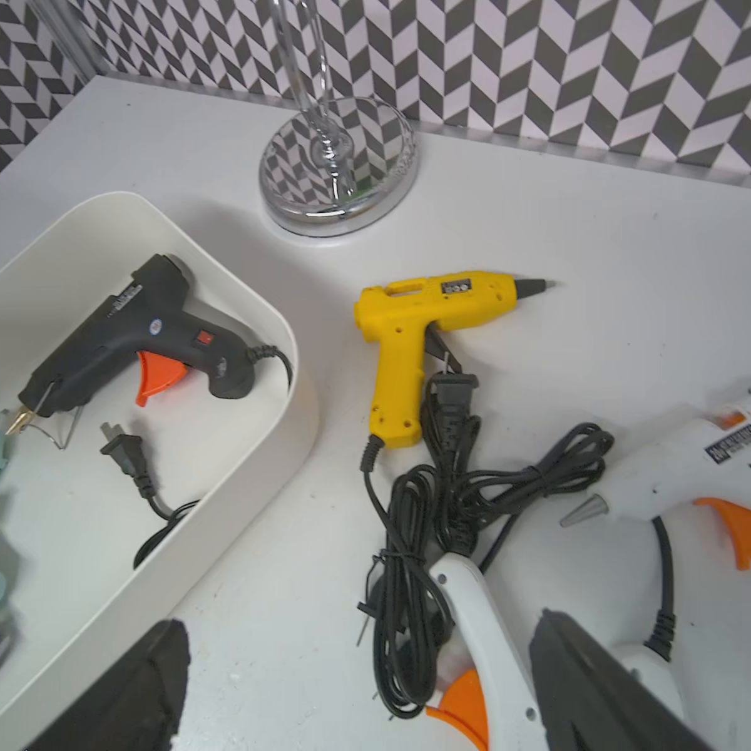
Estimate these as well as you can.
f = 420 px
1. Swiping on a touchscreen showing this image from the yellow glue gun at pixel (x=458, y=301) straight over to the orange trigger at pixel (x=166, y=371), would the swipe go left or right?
Left.
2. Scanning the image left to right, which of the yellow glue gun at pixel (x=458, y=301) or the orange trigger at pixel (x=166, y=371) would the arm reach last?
The yellow glue gun.
